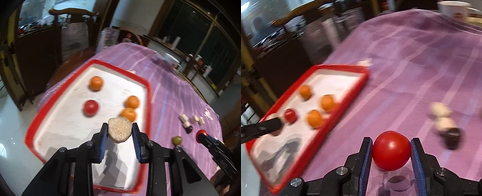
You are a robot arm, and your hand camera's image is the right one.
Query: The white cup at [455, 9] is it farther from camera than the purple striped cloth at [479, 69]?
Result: Yep
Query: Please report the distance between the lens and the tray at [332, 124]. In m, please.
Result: 0.254
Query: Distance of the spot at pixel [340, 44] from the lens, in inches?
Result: 20.2
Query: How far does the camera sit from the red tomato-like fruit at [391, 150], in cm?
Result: 10.5
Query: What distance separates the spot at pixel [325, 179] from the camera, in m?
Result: 0.072
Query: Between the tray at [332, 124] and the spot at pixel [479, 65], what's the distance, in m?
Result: 0.319
